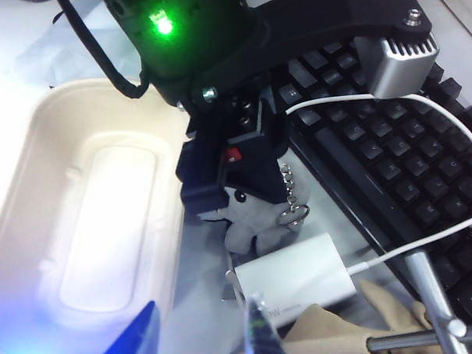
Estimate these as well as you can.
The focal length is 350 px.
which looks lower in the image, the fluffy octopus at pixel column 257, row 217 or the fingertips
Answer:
In the image, the fingertips appear lower than the fluffy octopus at pixel column 257, row 217.
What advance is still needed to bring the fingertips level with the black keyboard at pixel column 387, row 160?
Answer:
Roughly 16.7 cm.
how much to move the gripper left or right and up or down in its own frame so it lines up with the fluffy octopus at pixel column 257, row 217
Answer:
To line the gripper up with the fluffy octopus at pixel column 257, row 217 in its own frame, it should move 2.1 cm right and 7.1 cm down.
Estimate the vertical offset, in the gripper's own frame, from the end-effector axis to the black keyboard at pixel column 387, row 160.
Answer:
The up/down move of the end effector in its own frame that lines it up with the black keyboard at pixel column 387, row 160 is 5.2 cm down.
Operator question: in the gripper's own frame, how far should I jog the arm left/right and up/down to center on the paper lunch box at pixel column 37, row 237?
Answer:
The gripper should go 13.0 cm left and 8.9 cm down.
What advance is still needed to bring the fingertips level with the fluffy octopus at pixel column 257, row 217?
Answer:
Roughly 12.1 cm.
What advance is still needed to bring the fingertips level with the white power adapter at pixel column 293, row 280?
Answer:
Roughly 9.1 cm.
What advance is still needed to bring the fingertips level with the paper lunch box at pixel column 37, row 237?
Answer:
Roughly 11.9 cm.
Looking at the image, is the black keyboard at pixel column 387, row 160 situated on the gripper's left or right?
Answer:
The black keyboard at pixel column 387, row 160? right.
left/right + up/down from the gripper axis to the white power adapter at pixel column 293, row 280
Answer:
Go 4.4 cm right and 9.6 cm down.
